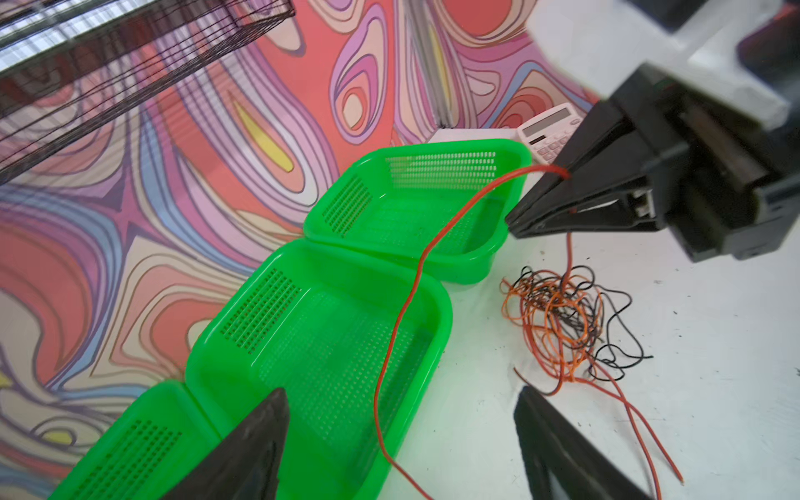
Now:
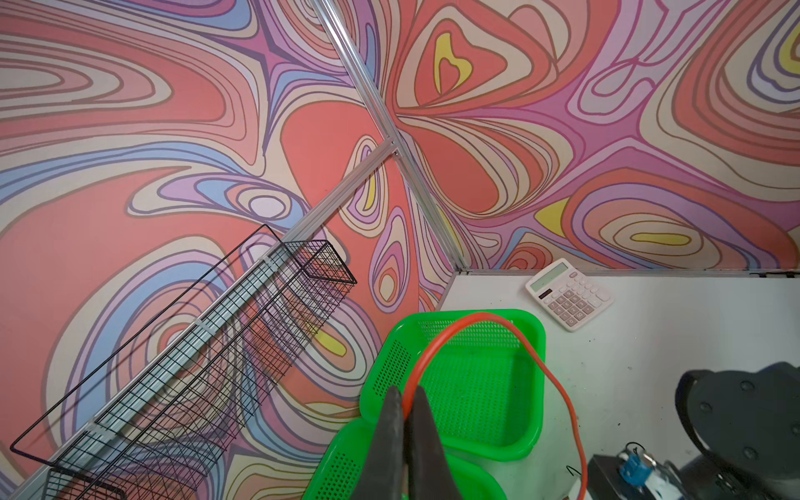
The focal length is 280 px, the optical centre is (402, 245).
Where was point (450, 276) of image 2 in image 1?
[431, 132]
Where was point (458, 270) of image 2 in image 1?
[441, 127]
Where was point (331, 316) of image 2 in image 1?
[278, 120]
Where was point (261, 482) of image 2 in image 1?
[174, 277]
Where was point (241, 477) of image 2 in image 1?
[146, 265]
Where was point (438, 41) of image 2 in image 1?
out of view
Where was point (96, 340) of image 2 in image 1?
out of view
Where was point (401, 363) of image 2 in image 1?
[360, 200]
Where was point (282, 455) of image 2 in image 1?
[204, 256]
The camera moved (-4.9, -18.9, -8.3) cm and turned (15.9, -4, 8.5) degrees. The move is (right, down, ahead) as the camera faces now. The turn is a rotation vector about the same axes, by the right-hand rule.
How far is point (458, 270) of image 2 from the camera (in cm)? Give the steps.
In image 1: (441, 127)
Lens distortion: small, but non-square pixels can throw off triangulation
Depth ≈ 97.4 cm
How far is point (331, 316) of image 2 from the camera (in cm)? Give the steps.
In image 1: (278, 120)
Lens distortion: small, but non-square pixels can throw off triangulation
Depth ≈ 63.9 cm
